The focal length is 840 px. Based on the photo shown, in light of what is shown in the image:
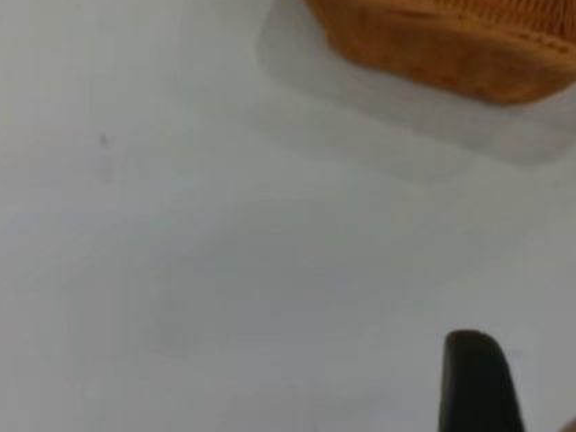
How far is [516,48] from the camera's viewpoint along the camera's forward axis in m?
0.395

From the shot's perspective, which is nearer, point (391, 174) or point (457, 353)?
point (457, 353)

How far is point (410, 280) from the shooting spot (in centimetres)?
44.8

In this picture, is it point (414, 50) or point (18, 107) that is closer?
point (414, 50)

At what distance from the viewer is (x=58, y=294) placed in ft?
1.492

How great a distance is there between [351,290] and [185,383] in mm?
98

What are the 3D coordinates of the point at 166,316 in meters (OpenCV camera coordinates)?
(-0.063, 0.053, 0.446)

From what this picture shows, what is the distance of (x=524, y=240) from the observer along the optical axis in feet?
1.493

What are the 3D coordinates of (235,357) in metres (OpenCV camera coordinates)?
(-0.027, 0.072, 0.434)

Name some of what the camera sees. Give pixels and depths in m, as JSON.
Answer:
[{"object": "basket", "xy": [490, 41], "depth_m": 0.397}]

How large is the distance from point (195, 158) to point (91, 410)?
15.0cm

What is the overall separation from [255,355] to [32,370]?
112 mm

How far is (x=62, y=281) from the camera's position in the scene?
1.502 feet

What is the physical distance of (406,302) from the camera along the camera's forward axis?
0.443 metres

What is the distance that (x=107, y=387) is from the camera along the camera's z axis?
1.415 ft

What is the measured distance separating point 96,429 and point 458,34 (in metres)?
0.262

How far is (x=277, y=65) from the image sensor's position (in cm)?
51.5

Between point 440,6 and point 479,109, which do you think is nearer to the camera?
point 440,6
